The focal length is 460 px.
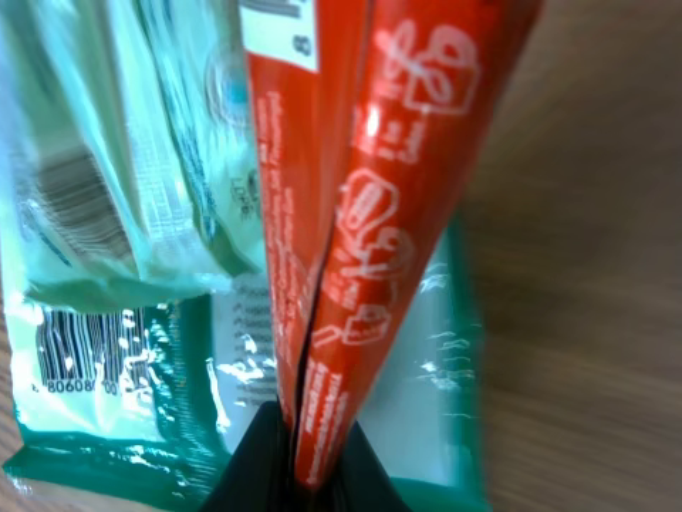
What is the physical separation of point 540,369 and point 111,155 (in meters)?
0.12

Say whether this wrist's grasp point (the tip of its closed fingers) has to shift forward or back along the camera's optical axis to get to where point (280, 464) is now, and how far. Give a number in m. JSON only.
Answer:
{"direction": "back", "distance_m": 0.023}

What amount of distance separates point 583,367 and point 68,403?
13.4 cm

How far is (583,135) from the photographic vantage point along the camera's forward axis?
0.10m

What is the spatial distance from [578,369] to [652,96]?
0.183 ft

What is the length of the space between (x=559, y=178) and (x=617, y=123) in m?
0.01

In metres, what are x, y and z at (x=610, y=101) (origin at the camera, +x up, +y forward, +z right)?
(0.030, 0.092, 0.052)

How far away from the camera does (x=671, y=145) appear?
3.57 inches

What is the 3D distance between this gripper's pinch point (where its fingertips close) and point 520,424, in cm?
5.0

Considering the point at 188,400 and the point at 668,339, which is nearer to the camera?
the point at 668,339

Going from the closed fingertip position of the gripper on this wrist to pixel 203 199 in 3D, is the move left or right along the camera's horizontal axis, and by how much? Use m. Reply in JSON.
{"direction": "left", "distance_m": 0.018}

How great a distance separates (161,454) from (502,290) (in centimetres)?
9.9

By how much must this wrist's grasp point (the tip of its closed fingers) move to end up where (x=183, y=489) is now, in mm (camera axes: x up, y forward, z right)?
(-30, 29, -36)

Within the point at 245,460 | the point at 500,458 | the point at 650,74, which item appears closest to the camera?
the point at 245,460

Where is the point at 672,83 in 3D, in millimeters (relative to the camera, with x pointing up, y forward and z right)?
(32, 89, 61)

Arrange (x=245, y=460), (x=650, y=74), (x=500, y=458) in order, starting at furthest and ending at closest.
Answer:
(x=500, y=458)
(x=650, y=74)
(x=245, y=460)

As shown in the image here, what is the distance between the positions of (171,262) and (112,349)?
48mm

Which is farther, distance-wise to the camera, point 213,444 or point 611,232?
point 213,444

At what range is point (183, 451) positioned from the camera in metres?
0.12

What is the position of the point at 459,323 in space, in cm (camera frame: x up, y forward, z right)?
(-1.5, 10.6, 2.6)

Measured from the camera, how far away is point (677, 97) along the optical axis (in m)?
0.09

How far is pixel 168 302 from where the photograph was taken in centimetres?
11.1

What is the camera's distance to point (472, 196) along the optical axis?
0.10 m

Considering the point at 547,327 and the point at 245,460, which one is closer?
the point at 245,460

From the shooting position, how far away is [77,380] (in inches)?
4.95

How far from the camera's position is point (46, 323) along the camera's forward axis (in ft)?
0.41

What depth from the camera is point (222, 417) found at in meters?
0.12
